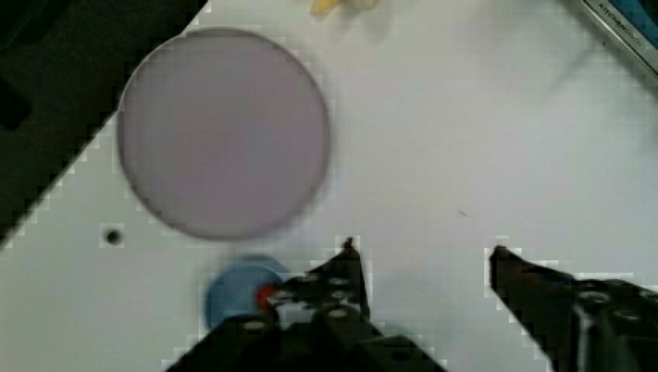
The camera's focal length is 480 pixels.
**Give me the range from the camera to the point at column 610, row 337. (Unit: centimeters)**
Approximately 11.4 cm.

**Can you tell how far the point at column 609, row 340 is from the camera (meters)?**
Approximately 0.115 m.

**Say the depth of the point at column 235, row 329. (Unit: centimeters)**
10.0 cm or so.

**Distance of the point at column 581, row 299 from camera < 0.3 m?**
yes

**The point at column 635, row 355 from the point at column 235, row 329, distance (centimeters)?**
Straight line: 8.6 cm.

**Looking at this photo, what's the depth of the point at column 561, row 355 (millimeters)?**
Looks like 140 mm.

